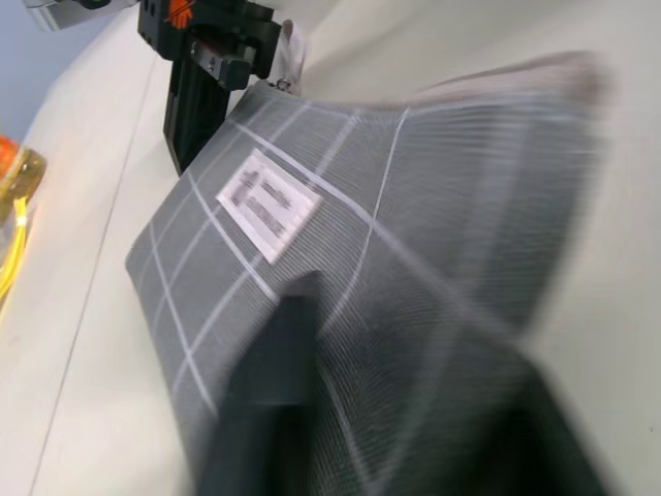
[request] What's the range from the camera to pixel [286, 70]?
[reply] About 208 mm from the camera.
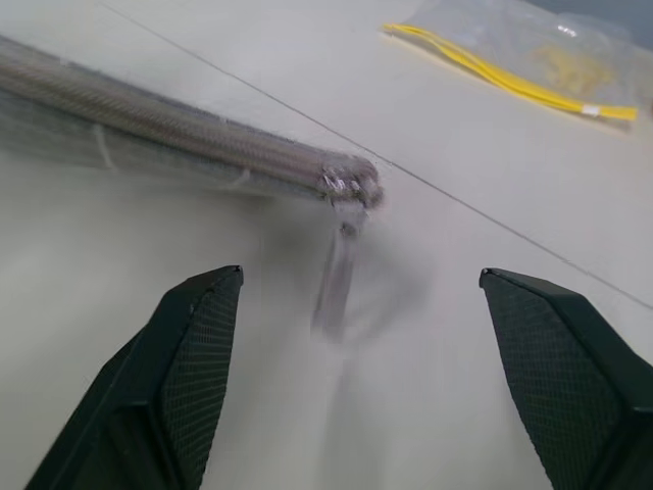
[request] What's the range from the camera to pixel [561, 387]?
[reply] About 68 mm from the camera.
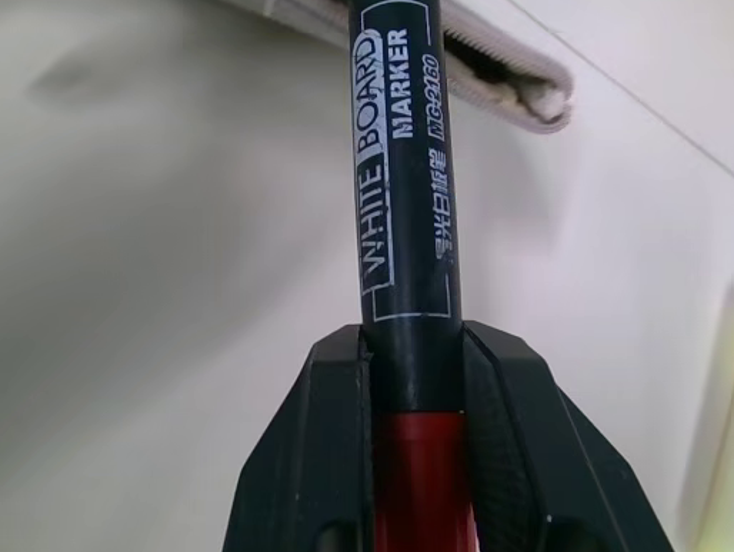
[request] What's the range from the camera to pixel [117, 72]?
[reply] About 197 mm from the camera.
